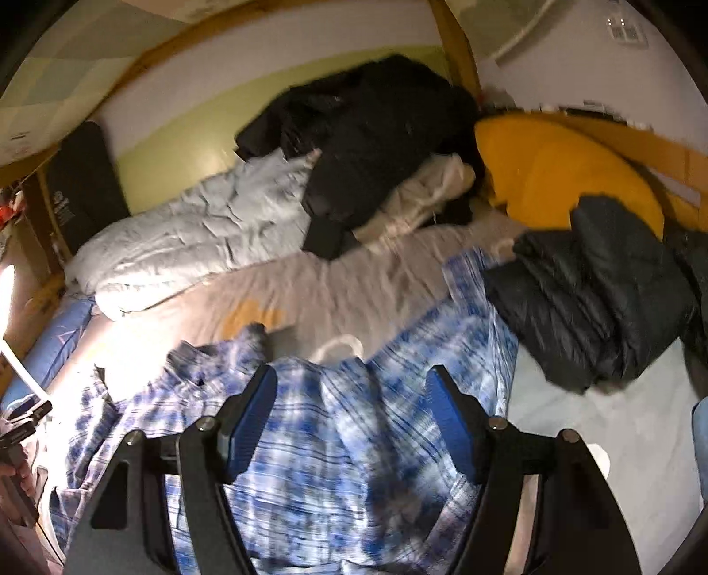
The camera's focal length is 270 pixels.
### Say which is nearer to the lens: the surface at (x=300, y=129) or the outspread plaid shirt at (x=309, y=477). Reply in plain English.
The outspread plaid shirt at (x=309, y=477) is closer.

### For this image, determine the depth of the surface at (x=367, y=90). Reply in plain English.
I'd say 56.2 centimeters.

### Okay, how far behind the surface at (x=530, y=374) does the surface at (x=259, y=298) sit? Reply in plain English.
About 28.1 centimeters.

